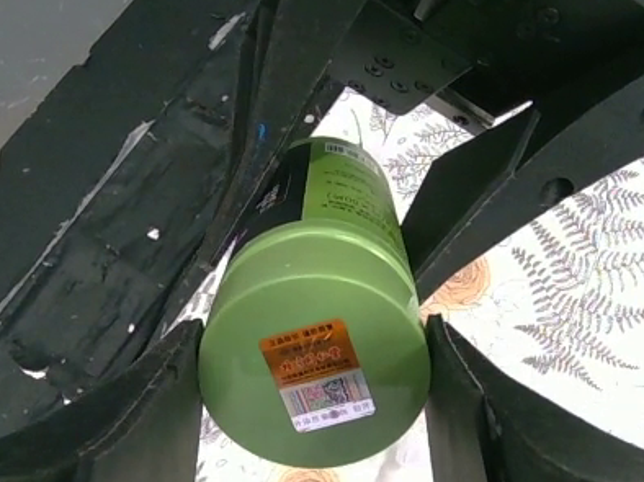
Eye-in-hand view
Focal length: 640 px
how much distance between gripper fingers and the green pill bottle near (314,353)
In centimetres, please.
2
